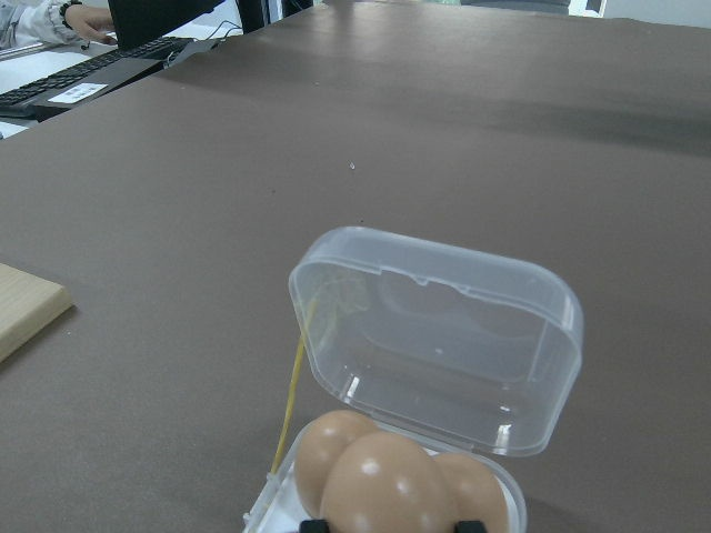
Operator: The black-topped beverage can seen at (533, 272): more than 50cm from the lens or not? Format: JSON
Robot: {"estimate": null}
Operator: Locate the lid with one point. Format: JSON
Robot: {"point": [444, 333]}
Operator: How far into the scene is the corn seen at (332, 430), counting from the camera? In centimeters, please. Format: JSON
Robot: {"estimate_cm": null}
